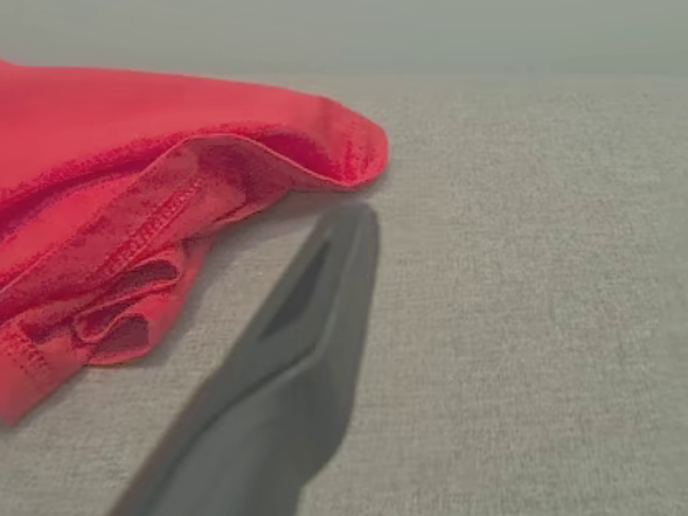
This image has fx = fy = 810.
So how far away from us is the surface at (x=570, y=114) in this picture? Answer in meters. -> 0.377 metres
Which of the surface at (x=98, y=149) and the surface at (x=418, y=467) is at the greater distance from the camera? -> The surface at (x=98, y=149)
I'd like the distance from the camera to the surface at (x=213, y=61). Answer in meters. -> 0.729 metres
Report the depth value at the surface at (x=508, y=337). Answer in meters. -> 0.257 metres
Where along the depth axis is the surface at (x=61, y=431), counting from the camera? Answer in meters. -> 0.251 metres
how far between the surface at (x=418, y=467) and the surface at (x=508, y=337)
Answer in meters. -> 0.052 metres
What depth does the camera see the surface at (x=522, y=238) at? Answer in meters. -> 0.295 metres
